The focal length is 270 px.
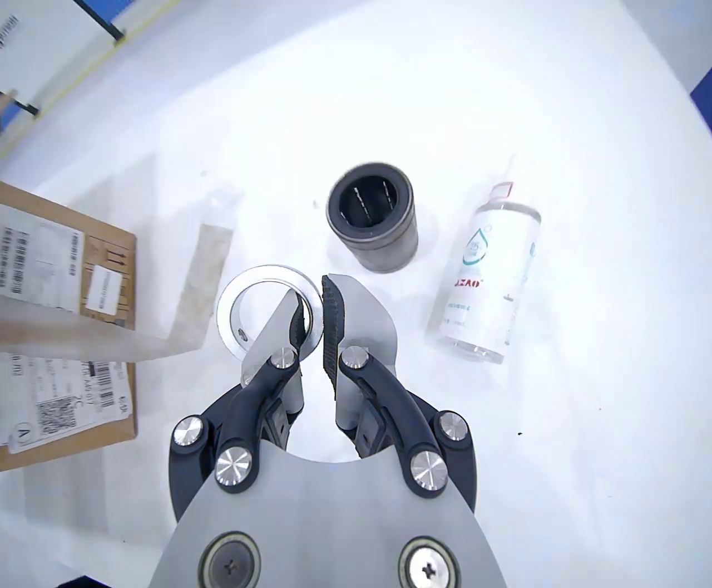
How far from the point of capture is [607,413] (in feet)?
0.483

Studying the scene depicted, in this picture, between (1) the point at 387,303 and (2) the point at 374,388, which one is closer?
(2) the point at 374,388

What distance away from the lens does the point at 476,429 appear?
6.72 inches

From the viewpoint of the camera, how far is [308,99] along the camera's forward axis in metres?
0.280

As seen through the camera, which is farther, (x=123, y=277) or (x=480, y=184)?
(x=123, y=277)

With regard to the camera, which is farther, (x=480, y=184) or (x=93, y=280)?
(x=93, y=280)

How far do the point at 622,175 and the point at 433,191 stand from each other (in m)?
0.133

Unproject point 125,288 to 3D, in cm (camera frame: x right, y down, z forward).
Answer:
(-23.4, 0.2, 28.9)

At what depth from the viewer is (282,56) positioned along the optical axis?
1.011 ft

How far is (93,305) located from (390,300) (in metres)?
0.276

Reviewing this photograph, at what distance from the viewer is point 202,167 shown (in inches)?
12.36

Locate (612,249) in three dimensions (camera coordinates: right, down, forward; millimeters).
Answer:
(182, -25, 163)

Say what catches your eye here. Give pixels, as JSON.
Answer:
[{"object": "metal ring", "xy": [225, 312]}]

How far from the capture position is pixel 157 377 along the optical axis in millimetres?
270

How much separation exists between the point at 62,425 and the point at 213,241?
19.7 centimetres

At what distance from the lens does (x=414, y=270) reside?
0.676 ft

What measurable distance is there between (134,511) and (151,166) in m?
0.396

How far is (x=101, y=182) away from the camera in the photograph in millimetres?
387
